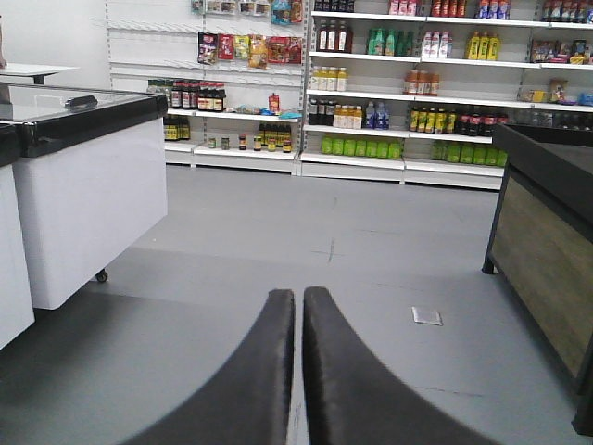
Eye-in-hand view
What's the range from the camera to the floor at (279, 233) (metres)? Roughly is fine.
around 2.7m

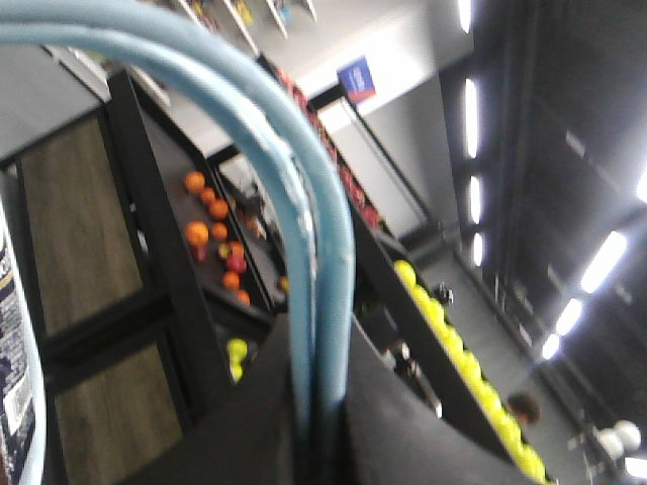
What's the range from the camera to the point at (101, 246) (metres)? Roughly is fine.
around 1.5m

